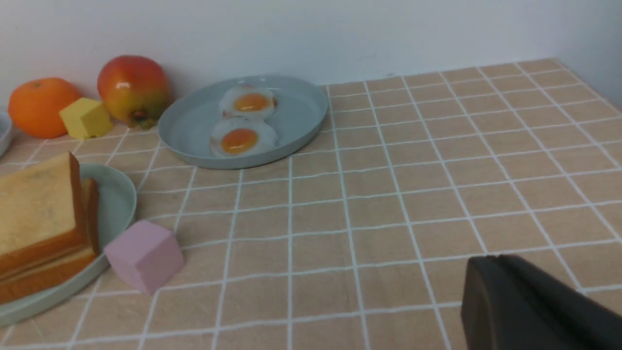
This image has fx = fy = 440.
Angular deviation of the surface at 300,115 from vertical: 86°
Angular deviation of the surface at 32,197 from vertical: 85°
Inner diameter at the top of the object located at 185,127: 17 cm
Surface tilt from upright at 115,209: 77°
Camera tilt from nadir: 53°
